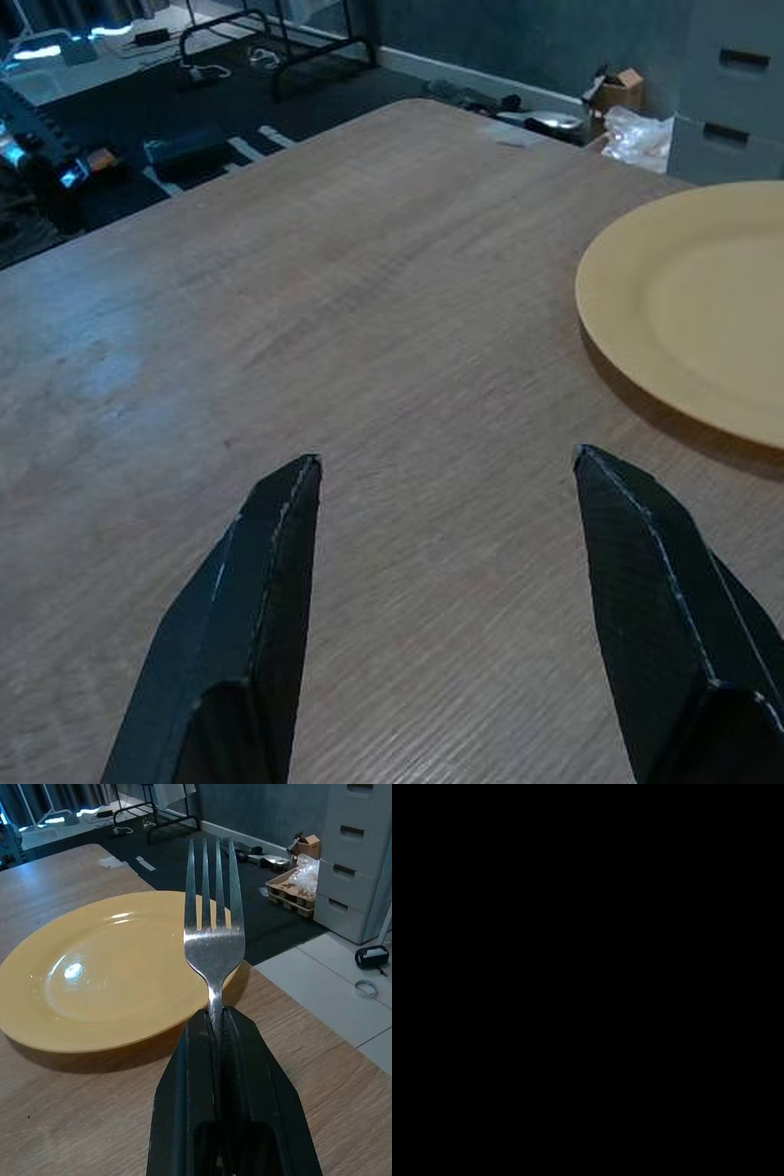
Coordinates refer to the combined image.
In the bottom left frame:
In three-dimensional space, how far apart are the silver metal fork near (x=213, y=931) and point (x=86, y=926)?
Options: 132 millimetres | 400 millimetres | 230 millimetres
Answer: 230 millimetres
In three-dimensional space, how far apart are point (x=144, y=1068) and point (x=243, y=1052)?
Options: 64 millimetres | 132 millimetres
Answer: 132 millimetres
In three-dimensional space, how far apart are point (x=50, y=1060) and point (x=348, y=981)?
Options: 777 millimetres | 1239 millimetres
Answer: 1239 millimetres
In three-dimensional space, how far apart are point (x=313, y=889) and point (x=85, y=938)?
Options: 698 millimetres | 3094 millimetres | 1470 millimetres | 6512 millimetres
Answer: 1470 millimetres
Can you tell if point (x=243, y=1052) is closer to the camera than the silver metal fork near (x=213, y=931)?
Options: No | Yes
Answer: Yes
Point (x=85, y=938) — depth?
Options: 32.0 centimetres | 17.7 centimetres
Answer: 32.0 centimetres
